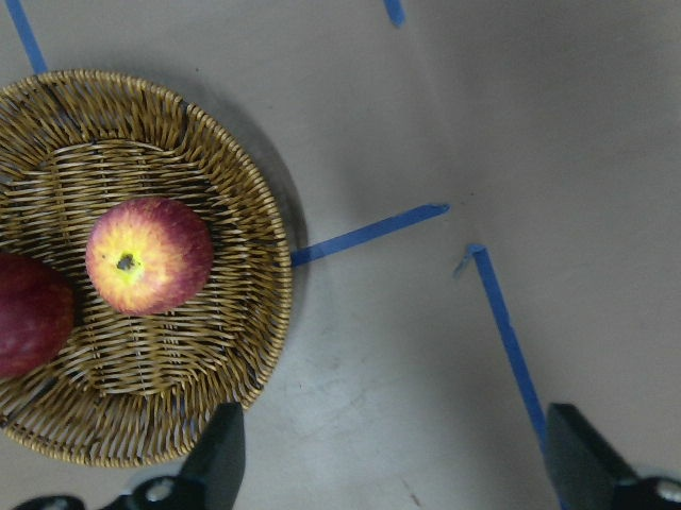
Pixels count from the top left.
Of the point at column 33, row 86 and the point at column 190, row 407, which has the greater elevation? point at column 33, row 86
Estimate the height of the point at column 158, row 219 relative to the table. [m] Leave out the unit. 0.064
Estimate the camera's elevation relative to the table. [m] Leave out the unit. 0.332
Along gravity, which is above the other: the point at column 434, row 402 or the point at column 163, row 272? point at column 163, row 272
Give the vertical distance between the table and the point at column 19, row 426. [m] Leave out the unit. 0.035
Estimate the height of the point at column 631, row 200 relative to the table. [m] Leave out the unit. 0.000
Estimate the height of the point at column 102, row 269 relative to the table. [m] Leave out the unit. 0.070
